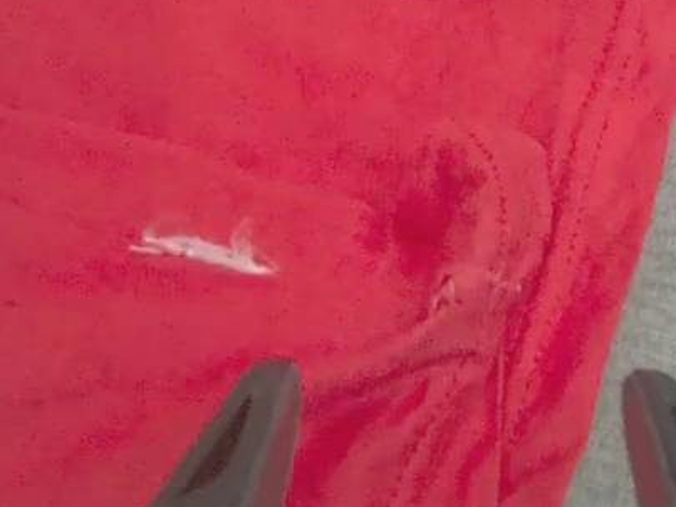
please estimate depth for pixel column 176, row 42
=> 6.6 inches
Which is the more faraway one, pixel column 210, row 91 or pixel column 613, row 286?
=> Pixel column 210, row 91
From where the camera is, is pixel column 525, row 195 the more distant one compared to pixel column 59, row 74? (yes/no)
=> No
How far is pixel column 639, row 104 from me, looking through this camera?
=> 5.8 inches
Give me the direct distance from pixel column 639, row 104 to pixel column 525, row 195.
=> 1.2 inches
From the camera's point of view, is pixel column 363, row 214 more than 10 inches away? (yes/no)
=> No
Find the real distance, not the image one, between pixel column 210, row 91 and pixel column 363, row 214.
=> 1.6 inches
